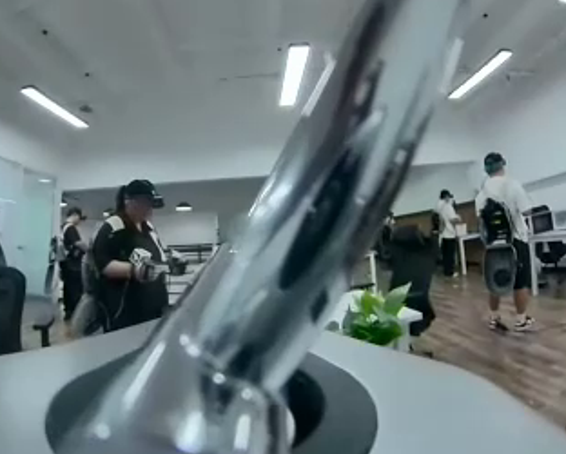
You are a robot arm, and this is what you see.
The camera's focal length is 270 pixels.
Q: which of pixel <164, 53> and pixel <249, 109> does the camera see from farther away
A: Pixel <249, 109>.
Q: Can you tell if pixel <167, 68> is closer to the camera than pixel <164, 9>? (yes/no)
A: No.
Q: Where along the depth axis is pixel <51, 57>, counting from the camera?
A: 8 feet.
